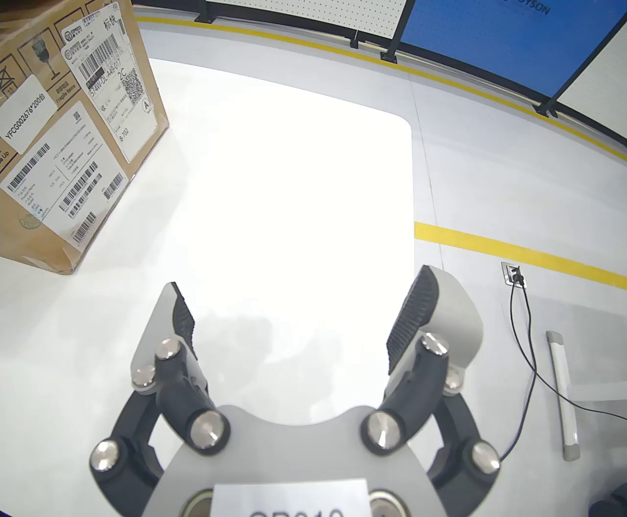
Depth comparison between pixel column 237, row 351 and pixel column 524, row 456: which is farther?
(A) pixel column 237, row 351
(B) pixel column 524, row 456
B
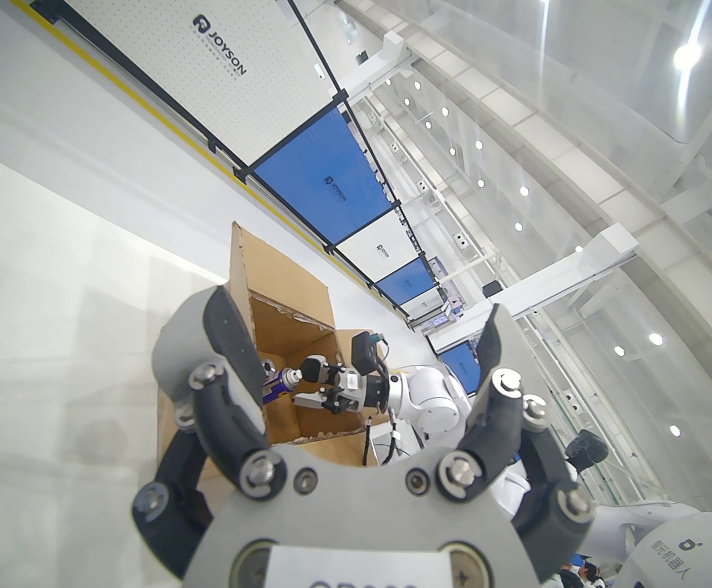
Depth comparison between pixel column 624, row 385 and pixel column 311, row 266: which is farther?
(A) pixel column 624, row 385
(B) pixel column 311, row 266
A
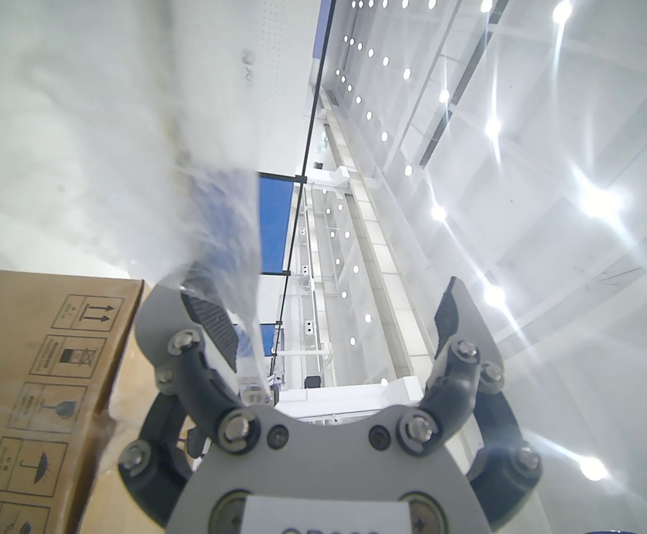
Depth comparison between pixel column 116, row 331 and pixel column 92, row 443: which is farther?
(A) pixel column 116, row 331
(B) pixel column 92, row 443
A
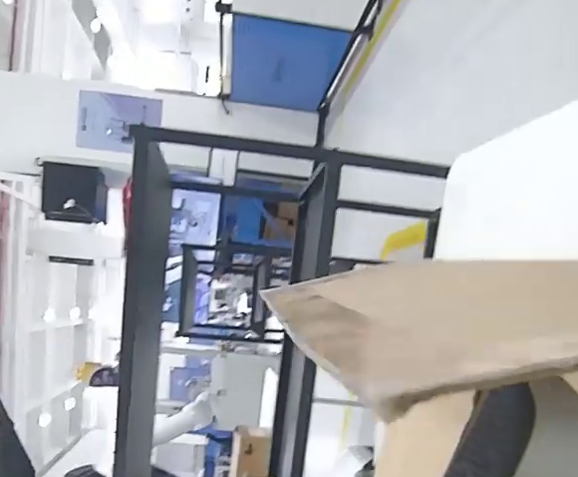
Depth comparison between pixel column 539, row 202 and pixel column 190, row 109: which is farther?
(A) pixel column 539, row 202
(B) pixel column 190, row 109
B
